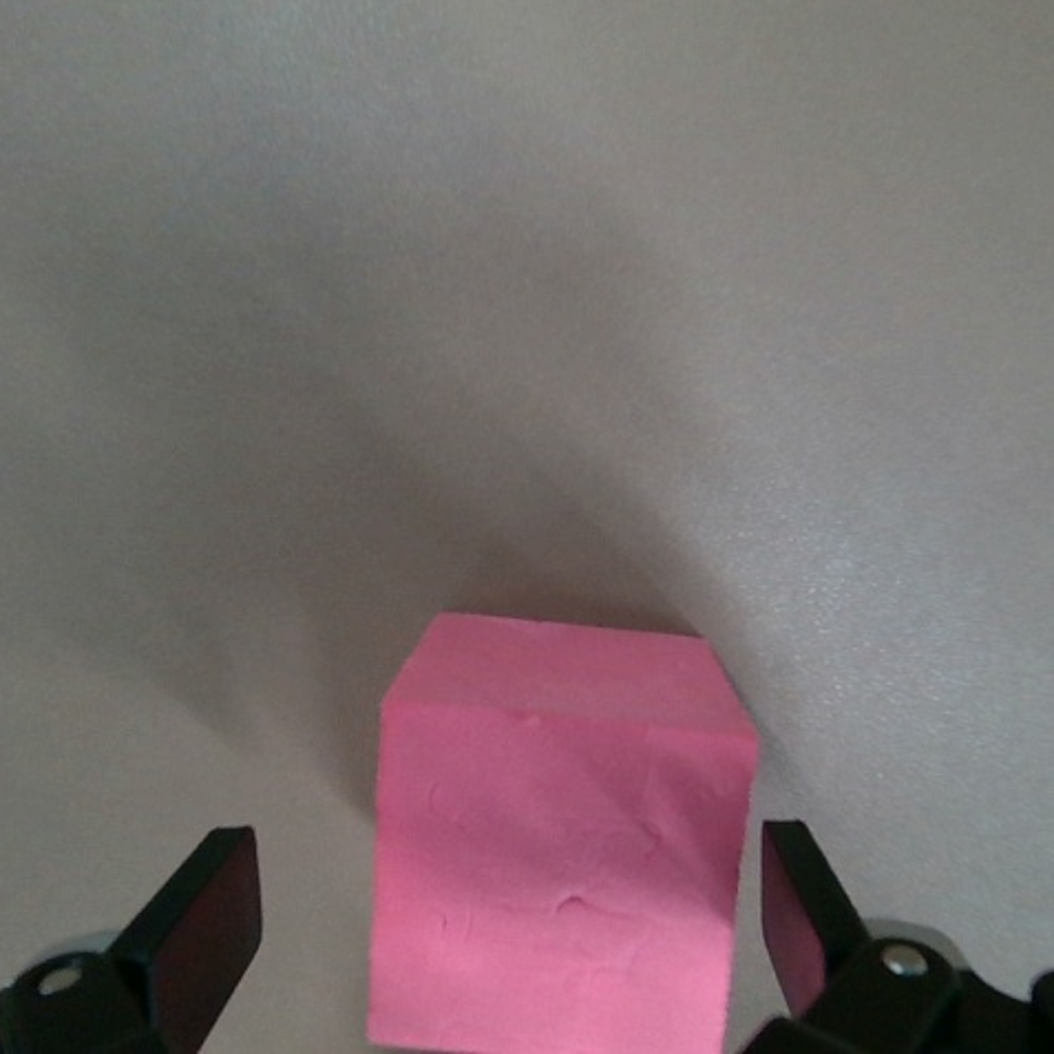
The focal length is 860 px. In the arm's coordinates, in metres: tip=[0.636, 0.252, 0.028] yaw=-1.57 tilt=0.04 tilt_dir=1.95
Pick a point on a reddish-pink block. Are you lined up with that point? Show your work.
Reddish-pink block: at (564, 880)
Where the gripper would land: (510, 838)
Gap right in the image ≈ 0.011 m
Gap up in the image ≈ 0.009 m (measured in the arm's xy plane; from this camera angle, the point appears below the landing spot)
Image right, in the arm's axes = (cos(yaw), sin(yaw)) = (cos(-1.57), sin(-1.57)) = (0.001, -1.000)
Image up, in the arm's axes = (-sin(yaw), cos(yaw)) = (1.000, 0.001)
Move = gap right × image right + gap up × image up = 0.011 × (0.001, -1.000) + 0.009 × (1.000, 0.001) = (0.009, -0.011) m
Target = tip + move = (0.636, 0.252) + (0.009, -0.011) = (0.645, 0.241) m
Length of the move = √(0.009² + (-0.011)²) = 0.014 m
Lined up (within 0.02 m)? 0.014 < 0.02, so yes
